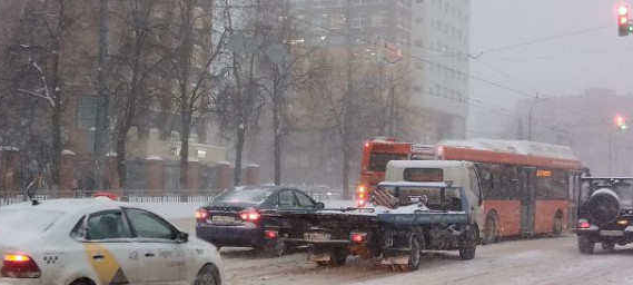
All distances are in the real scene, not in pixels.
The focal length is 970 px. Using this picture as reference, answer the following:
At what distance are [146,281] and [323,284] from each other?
15.8ft

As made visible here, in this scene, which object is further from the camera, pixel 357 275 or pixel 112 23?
pixel 112 23

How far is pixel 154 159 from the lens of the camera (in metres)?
51.1

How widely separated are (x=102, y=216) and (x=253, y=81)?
1659 inches

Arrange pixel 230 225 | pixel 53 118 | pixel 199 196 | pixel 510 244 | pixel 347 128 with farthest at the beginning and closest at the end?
pixel 347 128 > pixel 199 196 > pixel 53 118 > pixel 510 244 > pixel 230 225

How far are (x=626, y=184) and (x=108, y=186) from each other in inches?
1070

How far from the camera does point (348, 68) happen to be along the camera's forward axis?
6695 centimetres

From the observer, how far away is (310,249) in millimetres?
18030

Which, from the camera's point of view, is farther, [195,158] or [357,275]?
[195,158]

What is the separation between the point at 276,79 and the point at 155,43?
429 inches

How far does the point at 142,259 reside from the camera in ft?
34.9

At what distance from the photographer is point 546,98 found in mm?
66818

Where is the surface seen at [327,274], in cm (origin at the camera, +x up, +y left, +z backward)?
(-222, -18, -1663)

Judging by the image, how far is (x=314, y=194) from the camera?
181 ft

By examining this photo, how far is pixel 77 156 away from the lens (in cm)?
4529

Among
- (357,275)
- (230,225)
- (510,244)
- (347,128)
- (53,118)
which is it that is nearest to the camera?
(357,275)

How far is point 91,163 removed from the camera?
153 feet

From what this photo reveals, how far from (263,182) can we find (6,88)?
38.0 m

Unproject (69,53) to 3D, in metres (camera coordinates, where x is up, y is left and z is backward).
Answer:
(4.07, 11.38, -44.21)

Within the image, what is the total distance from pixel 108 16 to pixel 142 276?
35382 mm

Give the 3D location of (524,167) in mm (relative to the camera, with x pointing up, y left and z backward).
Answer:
(-726, -6132, -29301)

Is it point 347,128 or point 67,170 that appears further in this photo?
point 347,128

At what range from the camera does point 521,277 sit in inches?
670
